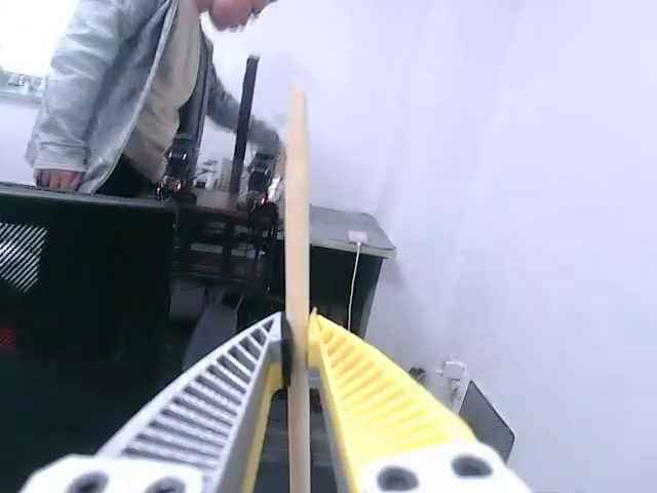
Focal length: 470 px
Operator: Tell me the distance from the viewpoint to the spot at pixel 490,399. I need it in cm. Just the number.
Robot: 138.1
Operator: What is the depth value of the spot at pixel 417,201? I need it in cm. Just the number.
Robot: 171.7
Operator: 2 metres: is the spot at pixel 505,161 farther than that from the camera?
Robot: No.
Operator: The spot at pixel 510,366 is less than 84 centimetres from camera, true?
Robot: No.
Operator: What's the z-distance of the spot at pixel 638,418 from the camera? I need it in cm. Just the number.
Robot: 86.5
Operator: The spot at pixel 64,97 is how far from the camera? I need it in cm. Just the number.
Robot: 90.7
